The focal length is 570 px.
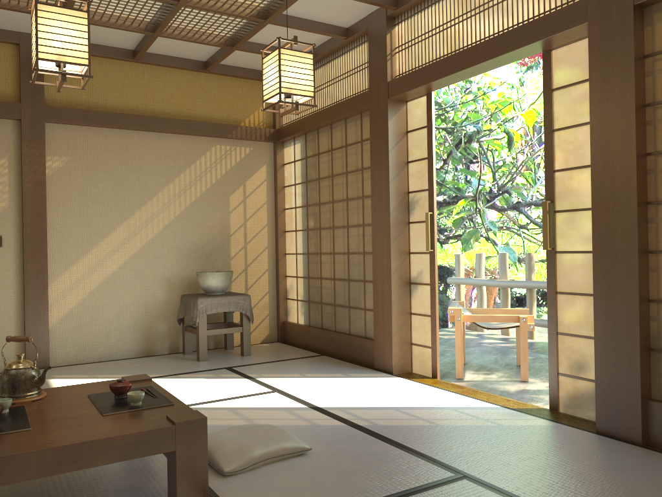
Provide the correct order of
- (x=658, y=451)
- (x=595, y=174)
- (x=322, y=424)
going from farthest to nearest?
(x=322, y=424) > (x=595, y=174) > (x=658, y=451)

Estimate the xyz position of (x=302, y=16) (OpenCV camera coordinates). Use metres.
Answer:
(-0.24, -1.96, 4.86)

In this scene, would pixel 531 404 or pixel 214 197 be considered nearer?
pixel 531 404

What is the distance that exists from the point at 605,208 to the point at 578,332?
0.80 m

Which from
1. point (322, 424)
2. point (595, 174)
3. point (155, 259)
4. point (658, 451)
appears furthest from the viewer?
point (155, 259)

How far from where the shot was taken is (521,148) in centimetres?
997

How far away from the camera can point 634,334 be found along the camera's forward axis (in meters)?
2.92

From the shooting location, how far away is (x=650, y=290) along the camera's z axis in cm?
294

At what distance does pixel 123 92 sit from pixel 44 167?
41.4 inches

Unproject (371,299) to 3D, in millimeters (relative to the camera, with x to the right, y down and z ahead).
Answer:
(355, 446, 5034)

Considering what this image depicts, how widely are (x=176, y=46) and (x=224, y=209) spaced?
168cm

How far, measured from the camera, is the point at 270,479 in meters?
2.54

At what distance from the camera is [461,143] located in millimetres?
10434

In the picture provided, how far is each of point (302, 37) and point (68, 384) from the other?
3616 mm

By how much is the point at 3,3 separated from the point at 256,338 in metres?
3.84

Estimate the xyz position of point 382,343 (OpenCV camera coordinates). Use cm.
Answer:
(43, 78, 475)

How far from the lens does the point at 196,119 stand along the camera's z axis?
5.98m

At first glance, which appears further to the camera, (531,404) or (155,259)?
(155,259)

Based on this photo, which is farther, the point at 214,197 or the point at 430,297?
the point at 214,197

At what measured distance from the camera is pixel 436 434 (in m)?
3.11

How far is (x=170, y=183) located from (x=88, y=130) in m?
0.90

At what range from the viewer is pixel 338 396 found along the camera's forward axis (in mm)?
3960

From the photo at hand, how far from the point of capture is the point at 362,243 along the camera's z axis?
5.14 meters
